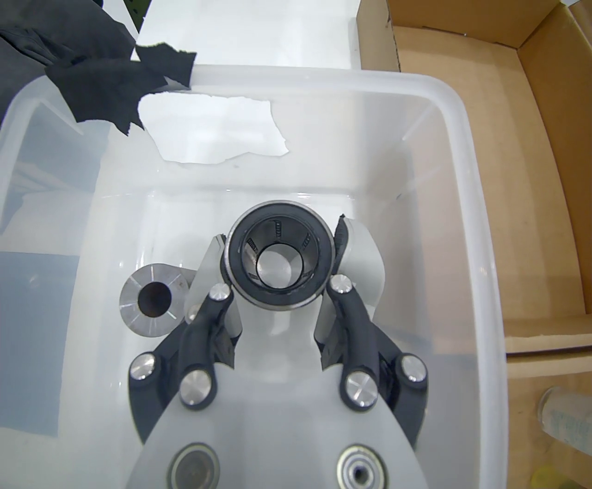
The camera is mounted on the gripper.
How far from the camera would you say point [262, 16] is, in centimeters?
23.1cm
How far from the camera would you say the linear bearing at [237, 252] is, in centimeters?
10.6cm
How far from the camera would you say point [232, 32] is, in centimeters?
22.5cm
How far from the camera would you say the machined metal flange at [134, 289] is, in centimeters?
11.6cm
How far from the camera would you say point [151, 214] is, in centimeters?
17.7cm
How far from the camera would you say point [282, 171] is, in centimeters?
15.8cm
